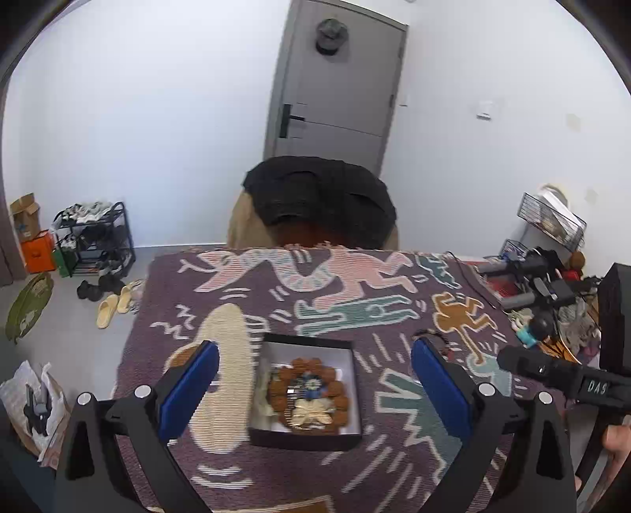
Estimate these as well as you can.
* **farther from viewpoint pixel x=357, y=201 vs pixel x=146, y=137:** Pixel x=146, y=137
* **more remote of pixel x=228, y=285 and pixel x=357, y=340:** Pixel x=228, y=285
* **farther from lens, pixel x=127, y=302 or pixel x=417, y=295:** Pixel x=127, y=302
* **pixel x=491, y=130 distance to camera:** 0.79 m
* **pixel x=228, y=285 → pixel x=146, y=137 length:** 1.52 m
